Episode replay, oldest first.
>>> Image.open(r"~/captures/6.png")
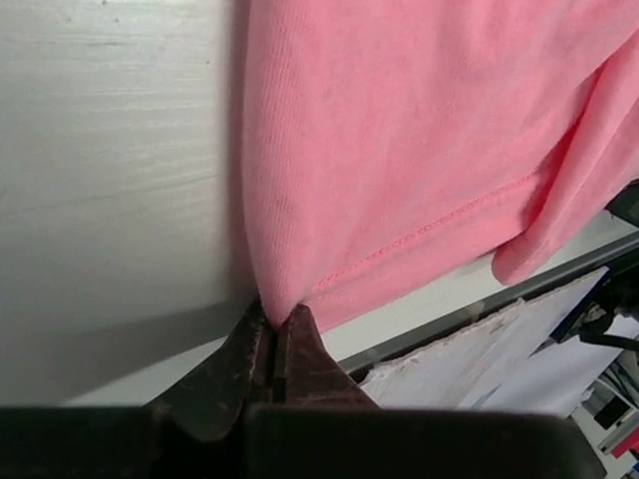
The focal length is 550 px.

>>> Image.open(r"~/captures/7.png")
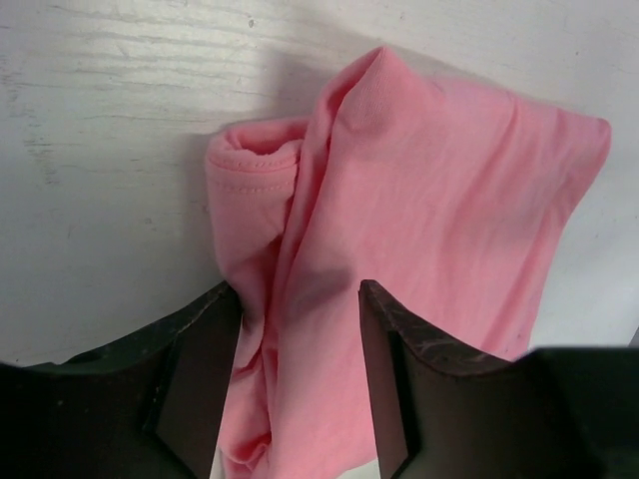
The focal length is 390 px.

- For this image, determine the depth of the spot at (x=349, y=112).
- 11.3 centimetres
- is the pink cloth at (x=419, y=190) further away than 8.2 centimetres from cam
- yes
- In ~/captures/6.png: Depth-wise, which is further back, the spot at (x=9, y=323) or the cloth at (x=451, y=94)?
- the cloth at (x=451, y=94)
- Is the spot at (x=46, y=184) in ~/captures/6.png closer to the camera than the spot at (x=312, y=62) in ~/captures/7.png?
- yes
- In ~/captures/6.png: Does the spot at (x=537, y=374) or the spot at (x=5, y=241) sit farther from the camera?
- the spot at (x=537, y=374)
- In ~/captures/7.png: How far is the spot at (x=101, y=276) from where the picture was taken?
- 12.2 centimetres
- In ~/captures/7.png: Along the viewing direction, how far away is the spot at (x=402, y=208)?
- 15.9 centimetres
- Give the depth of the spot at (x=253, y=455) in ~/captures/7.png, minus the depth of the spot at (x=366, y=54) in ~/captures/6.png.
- 6.8 centimetres
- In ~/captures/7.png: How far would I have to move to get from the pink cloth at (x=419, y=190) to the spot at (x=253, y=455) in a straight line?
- 13.7 centimetres
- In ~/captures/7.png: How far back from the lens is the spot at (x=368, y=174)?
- 12.9 centimetres
